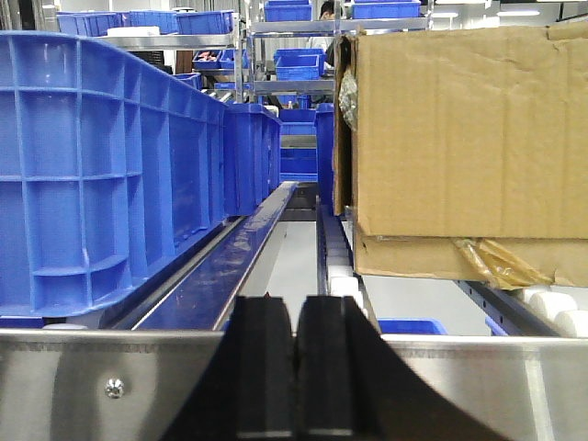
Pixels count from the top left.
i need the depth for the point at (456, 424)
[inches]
around 2.7 in
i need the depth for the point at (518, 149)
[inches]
around 13.1 in
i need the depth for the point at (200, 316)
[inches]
around 11.7 in
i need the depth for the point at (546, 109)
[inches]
around 12.9 in
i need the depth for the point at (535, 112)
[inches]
around 12.9 in
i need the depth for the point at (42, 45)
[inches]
around 9.5 in
